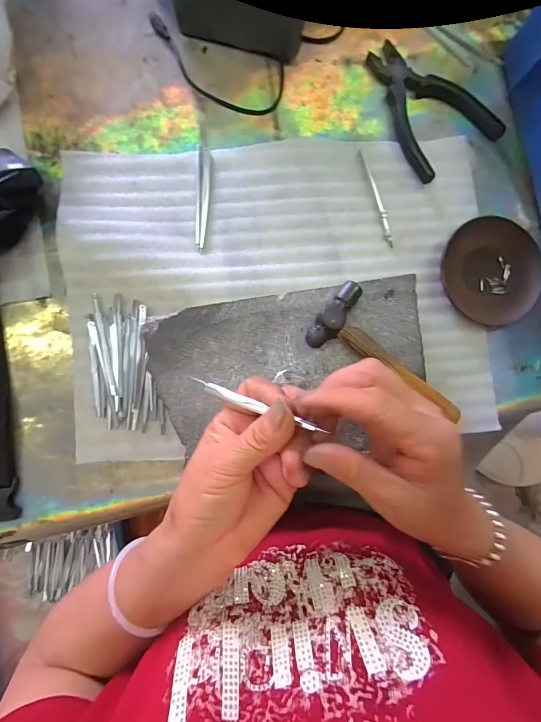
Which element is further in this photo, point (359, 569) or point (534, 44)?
point (534, 44)

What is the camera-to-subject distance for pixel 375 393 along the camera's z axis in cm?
17.5

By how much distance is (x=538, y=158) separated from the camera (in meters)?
0.355

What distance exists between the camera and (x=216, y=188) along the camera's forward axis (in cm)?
34.5

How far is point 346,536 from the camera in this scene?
30.8cm

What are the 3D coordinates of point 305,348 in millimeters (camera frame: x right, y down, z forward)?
(31, -11, 296)

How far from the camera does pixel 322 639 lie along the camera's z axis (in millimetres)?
204

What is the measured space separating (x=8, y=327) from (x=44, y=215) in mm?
118

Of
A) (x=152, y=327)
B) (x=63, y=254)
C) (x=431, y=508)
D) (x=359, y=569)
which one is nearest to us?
(x=431, y=508)

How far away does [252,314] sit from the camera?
0.956 feet

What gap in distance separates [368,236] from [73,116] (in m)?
0.333

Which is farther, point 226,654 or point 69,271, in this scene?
point 69,271

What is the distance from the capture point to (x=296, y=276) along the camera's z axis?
1.165 ft

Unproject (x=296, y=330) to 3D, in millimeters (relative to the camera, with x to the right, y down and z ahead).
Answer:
(23, -27, 295)

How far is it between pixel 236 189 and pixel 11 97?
0.798 feet

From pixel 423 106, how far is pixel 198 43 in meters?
0.256

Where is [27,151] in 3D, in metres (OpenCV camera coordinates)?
(-0.247, -0.214, 0.337)

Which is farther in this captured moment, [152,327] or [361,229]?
[361,229]

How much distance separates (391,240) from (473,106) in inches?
6.83

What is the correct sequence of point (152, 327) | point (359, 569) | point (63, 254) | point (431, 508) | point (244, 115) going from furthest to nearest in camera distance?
point (244, 115) → point (63, 254) → point (152, 327) → point (359, 569) → point (431, 508)

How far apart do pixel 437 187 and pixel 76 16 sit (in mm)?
427

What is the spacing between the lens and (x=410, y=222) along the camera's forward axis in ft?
1.203

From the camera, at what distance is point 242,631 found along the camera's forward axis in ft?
0.690
